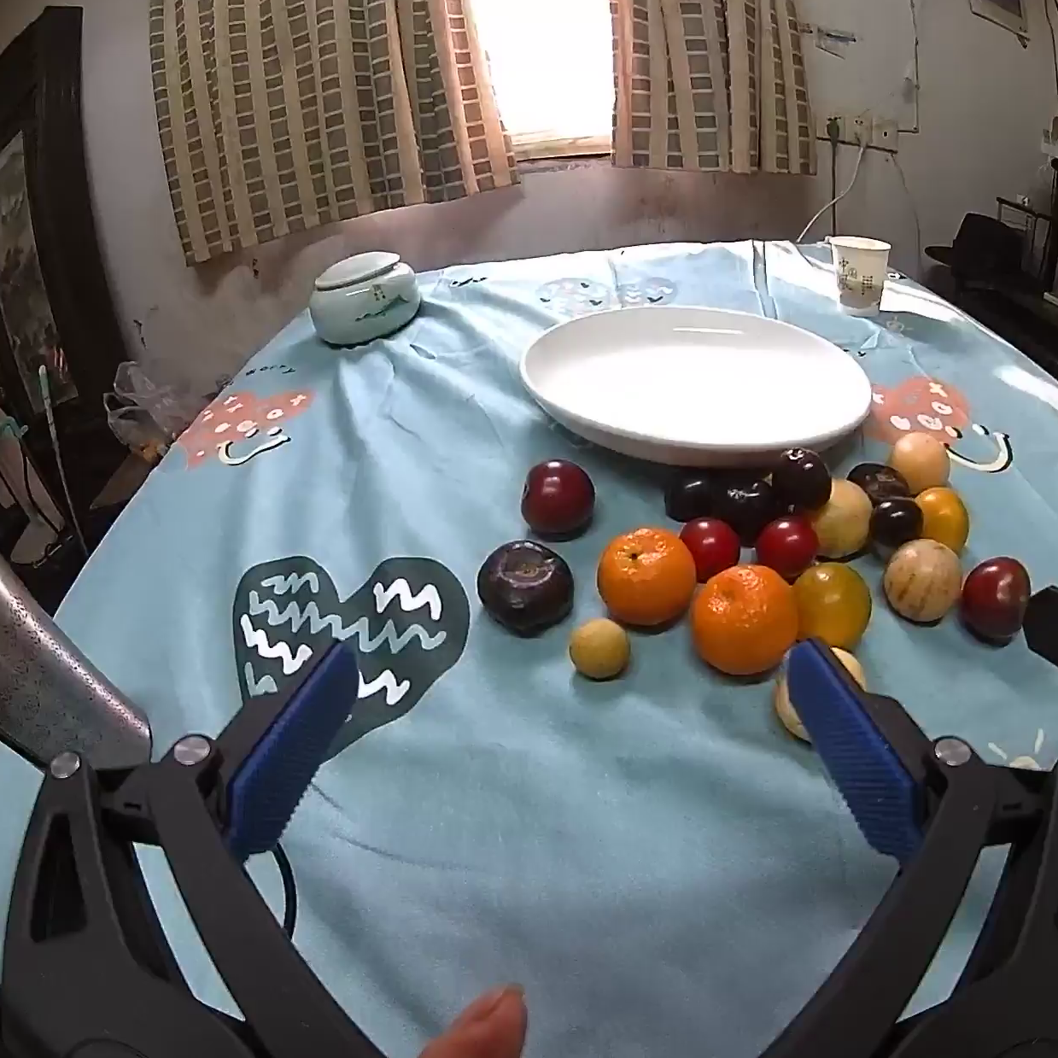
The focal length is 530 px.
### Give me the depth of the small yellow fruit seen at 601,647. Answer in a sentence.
The small yellow fruit seen at 601,647 sits 20.7 cm from the camera.

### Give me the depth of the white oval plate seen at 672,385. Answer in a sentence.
The white oval plate seen at 672,385 sits 39.8 cm from the camera.

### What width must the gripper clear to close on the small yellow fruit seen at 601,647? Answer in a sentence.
A grasp on the small yellow fruit seen at 601,647 requires a jaw opening of about 2.5 cm.

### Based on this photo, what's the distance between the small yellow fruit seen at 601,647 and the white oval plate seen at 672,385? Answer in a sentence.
The actual distance between the small yellow fruit seen at 601,647 and the white oval plate seen at 672,385 is close to 24.9 cm.

